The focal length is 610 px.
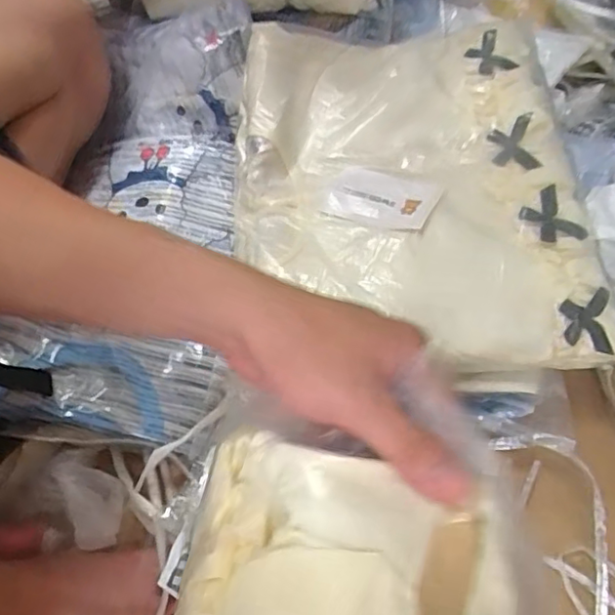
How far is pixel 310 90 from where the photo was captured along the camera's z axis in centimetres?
52.1

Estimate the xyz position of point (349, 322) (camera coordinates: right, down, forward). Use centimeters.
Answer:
(1.9, 0.7, 27.7)

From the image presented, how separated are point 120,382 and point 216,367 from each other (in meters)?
0.074

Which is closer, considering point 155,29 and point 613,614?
point 613,614

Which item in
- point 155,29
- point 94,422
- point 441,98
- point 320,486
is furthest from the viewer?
point 155,29

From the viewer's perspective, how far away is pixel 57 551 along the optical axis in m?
0.413

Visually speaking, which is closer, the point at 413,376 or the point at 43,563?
the point at 413,376

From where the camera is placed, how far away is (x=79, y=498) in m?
0.393

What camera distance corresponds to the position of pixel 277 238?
46.1 centimetres

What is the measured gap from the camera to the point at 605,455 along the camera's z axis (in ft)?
1.566

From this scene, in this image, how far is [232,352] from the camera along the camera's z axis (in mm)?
291

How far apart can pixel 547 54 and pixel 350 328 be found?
0.473 meters

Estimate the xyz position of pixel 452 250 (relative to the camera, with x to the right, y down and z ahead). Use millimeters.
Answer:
(101, -40, 431)

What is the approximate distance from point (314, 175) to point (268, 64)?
106mm

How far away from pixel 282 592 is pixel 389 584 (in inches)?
1.66

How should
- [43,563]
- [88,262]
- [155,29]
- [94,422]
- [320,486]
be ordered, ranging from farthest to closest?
[155,29] > [94,422] > [43,563] > [88,262] > [320,486]

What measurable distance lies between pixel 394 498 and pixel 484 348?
0.179m

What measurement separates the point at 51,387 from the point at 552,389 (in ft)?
1.223

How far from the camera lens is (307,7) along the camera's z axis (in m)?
0.595

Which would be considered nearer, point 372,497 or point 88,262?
point 372,497

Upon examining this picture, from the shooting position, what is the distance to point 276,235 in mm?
463

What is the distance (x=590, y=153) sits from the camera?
49.6 centimetres

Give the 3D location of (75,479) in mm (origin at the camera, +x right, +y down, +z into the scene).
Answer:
(-153, 114, 399)
